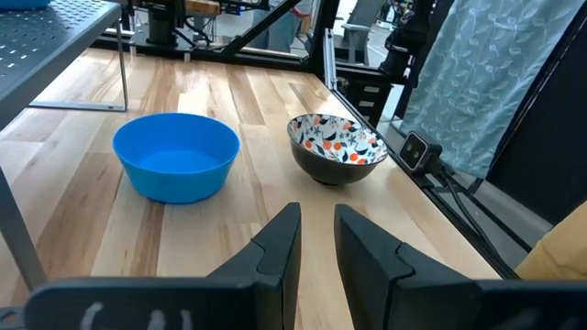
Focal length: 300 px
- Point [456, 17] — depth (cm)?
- 240.1 centimeters.
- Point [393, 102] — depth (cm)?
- 344.4 centimeters.
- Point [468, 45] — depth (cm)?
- 235.7 centimeters.
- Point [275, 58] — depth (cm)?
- 76.8 centimeters.
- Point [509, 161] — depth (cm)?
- 217.8 centimeters.
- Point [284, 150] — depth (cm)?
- 42.5 centimeters.
